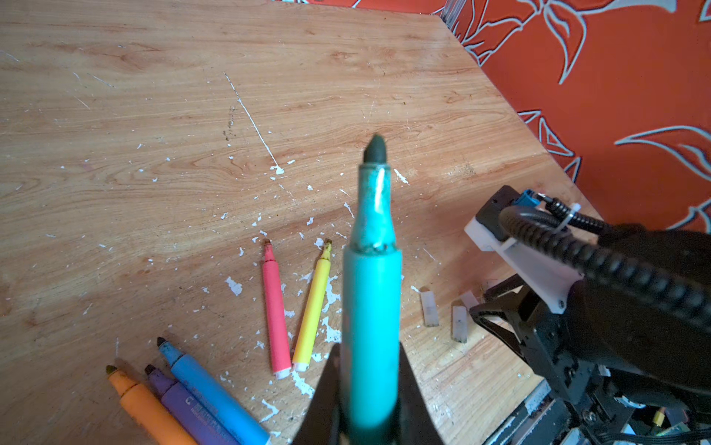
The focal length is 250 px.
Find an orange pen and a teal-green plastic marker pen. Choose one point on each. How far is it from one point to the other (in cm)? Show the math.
Orange pen: at (142, 405), depth ≈ 18.3 cm
Teal-green plastic marker pen: at (373, 257), depth ≈ 5.7 cm
Difference across the image ≈ 20.5 cm
Depth difference = 18.3 - 5.7 = 12.6 cm
Distance = √(difference across the image² + depth difference²) = √(20.5² + 12.6²) = 24.1 cm
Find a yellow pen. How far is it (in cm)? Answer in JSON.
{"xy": [309, 323], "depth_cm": 24.1}
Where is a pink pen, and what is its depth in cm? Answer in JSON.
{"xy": [270, 269], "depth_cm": 25.1}
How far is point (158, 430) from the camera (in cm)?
18.0
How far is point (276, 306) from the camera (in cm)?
23.9
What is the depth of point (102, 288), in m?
0.216
